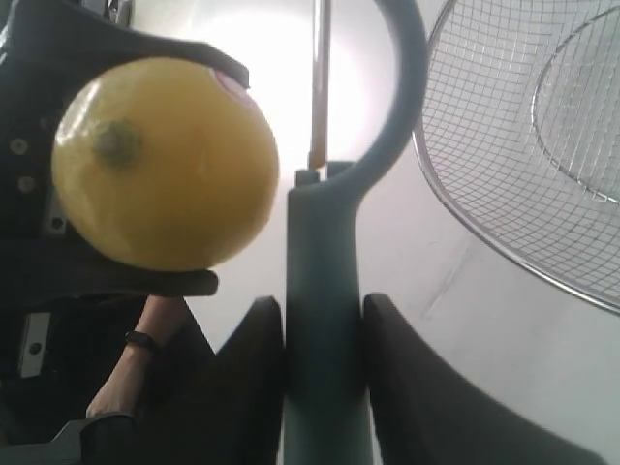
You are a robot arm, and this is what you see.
Prompt: Is the peeler handle at pixel x=325, y=321 less than 4 centimeters away from where the picture was taken?
Response: No

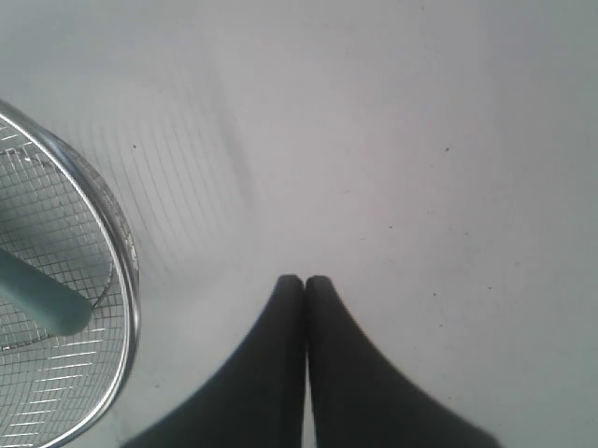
Prompt: Is the basket at pixel x=116, y=253 less than 11 centimeters away from where the picture was taken?
Response: No

